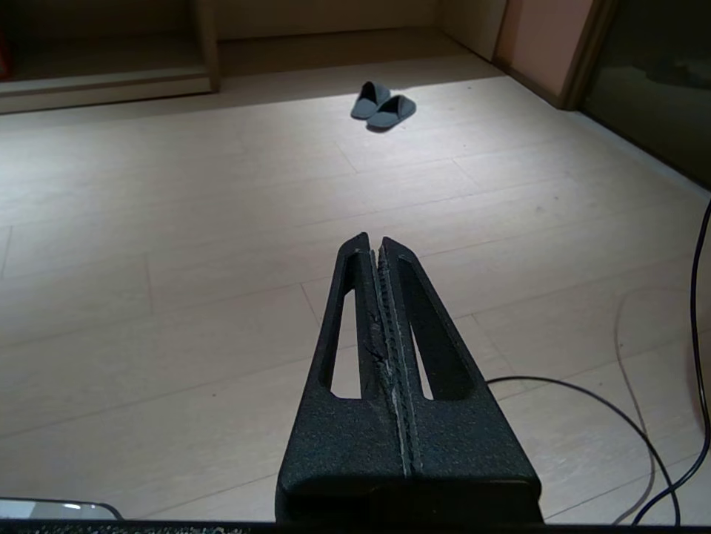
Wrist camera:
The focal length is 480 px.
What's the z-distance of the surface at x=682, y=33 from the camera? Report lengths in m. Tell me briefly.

Its depth is about 1.418m.

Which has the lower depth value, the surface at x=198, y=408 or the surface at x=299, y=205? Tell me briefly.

The surface at x=198, y=408 is closer to the camera.

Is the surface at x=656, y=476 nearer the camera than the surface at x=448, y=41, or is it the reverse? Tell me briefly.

The nearer one is the surface at x=656, y=476.

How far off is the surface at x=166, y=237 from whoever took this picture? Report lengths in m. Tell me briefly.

The camera is 1.129m from the surface at x=166, y=237.

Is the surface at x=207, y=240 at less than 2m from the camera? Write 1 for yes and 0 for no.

1

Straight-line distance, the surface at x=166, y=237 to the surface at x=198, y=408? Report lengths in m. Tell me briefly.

About 0.484m apart.

